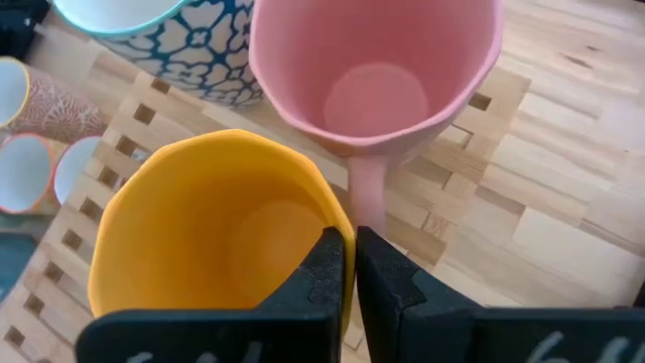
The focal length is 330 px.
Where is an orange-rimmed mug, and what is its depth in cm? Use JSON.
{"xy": [218, 216], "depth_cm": 15.5}
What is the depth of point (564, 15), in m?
0.352
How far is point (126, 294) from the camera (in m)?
0.112
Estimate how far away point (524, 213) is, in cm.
32.6
